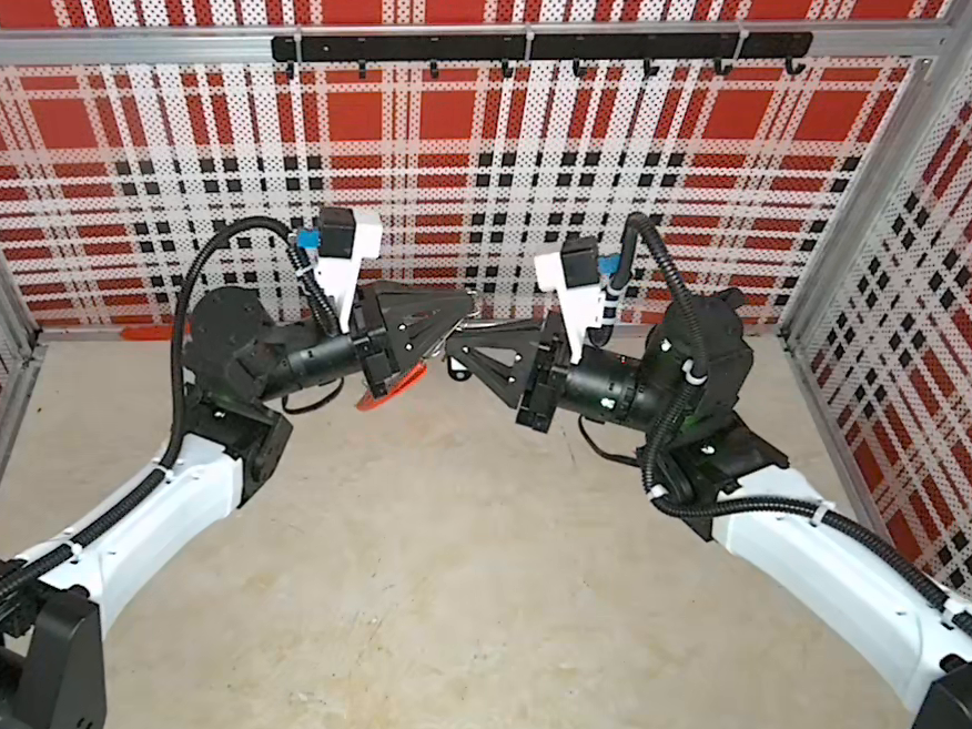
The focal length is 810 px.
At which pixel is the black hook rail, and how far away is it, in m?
(647, 48), 0.917 m
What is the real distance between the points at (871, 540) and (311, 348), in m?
0.42
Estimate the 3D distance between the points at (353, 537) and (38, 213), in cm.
62.8
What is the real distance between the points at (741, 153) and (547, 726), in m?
0.76
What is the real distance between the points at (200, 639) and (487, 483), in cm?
40.5
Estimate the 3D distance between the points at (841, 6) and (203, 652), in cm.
102.2
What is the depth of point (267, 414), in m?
0.66
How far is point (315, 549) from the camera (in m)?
1.00
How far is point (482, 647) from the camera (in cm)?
92.6
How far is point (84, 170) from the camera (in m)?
1.07
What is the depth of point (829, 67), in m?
0.96
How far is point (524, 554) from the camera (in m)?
1.00
